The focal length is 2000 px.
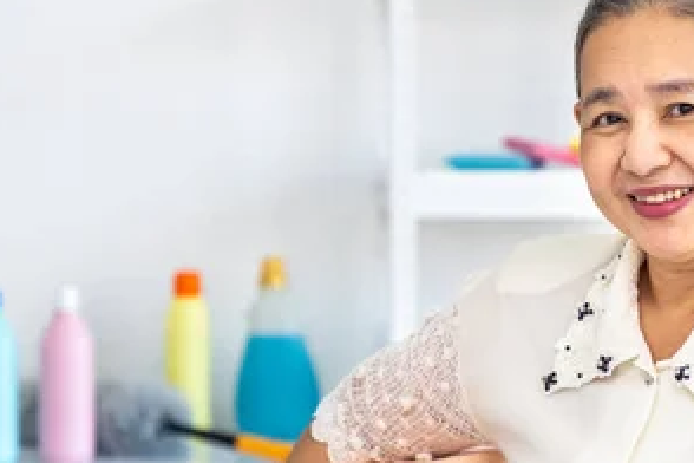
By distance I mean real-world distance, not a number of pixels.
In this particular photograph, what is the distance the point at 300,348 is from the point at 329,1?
59 centimetres

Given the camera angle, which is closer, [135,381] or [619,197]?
[619,197]

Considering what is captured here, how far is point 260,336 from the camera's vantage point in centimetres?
321

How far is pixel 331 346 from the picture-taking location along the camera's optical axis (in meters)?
3.39

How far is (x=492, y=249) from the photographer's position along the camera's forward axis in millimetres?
3374

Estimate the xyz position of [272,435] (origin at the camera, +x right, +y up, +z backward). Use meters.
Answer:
(-0.12, -0.32, -3.17)

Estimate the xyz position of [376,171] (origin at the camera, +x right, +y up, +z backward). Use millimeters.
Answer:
(50, 101, -3355)

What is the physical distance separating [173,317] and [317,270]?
281 mm

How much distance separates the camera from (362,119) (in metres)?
3.35

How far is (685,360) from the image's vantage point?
5.26ft

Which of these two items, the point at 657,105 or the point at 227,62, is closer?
the point at 657,105

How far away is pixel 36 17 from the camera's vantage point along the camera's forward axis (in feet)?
11.1

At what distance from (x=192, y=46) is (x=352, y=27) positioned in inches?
10.7

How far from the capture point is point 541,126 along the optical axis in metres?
3.35

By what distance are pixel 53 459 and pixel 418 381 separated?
56.0 inches

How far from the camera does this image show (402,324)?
3.13 m

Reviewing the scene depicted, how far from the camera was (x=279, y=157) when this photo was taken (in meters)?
3.37

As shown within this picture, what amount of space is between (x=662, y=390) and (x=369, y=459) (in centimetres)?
31

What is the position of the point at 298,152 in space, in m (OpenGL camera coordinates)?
(-0.08, 0.13, -3.36)

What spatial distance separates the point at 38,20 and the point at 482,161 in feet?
2.65

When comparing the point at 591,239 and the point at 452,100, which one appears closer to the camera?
the point at 591,239
